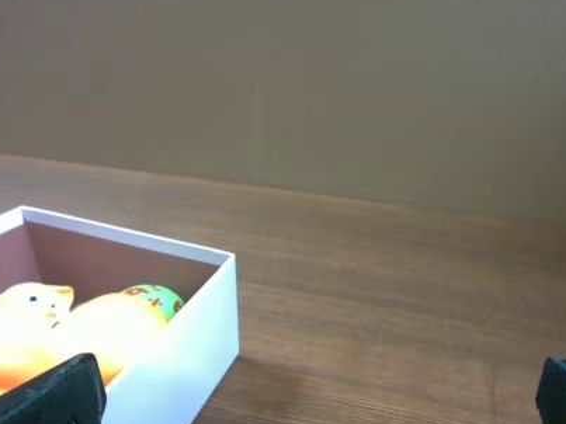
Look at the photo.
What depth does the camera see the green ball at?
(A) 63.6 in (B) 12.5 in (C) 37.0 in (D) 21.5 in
B
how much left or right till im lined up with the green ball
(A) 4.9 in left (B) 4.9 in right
A
